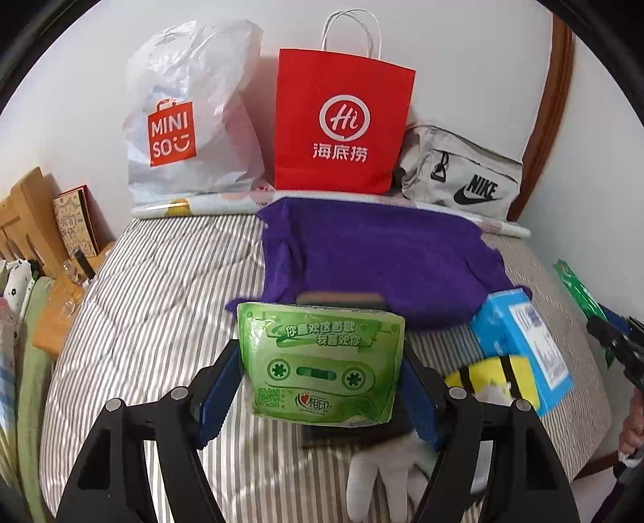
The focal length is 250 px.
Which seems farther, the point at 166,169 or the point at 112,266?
the point at 166,169

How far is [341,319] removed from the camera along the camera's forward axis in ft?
0.326

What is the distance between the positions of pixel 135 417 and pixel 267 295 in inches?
7.11

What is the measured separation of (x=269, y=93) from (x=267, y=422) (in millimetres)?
466

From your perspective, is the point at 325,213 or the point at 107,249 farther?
the point at 107,249

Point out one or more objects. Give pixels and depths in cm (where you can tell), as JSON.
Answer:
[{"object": "light green tissue pack", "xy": [320, 364], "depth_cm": 9.7}, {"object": "purple towel", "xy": [378, 250], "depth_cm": 34.7}, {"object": "patterned book", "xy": [76, 225]}, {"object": "striped bed", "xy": [153, 305], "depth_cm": 24.4}, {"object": "wooden headboard", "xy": [28, 209]}]

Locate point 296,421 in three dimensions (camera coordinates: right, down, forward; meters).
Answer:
(-0.010, 0.064, 0.098)

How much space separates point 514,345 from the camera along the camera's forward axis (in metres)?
0.194

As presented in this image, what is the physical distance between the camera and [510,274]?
36.9 cm

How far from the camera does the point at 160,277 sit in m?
0.274

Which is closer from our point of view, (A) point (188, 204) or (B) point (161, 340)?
(B) point (161, 340)

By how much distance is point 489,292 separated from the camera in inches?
11.85

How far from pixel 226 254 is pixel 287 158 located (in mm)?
208

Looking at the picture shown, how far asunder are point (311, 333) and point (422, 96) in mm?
565

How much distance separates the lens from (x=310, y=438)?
12.9 centimetres

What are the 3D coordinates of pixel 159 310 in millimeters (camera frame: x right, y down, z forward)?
(-183, 36, 242)

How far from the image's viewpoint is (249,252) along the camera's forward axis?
12.75 inches

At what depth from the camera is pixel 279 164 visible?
0.403 metres
